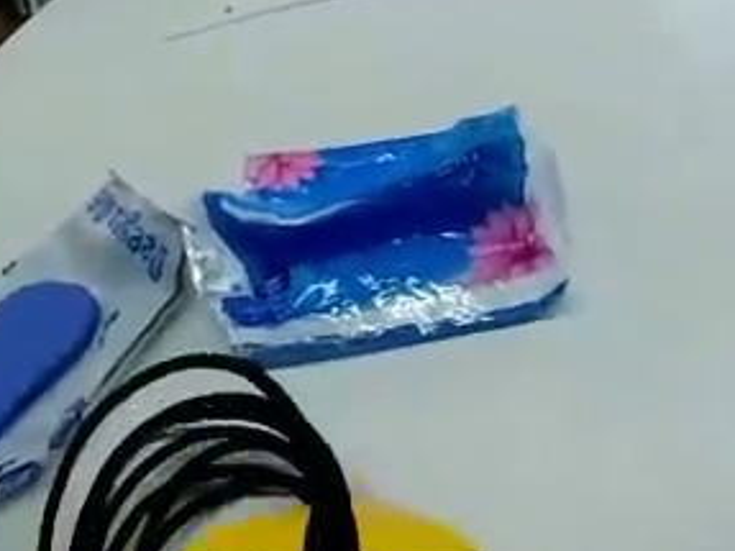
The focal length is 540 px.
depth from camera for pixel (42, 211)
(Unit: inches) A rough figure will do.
12 in
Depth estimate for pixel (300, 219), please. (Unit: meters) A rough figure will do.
0.20 m
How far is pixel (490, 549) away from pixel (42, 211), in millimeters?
318 mm
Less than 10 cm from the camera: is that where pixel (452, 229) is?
no
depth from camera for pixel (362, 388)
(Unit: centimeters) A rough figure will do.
18 cm
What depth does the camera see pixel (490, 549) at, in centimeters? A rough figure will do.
14 cm
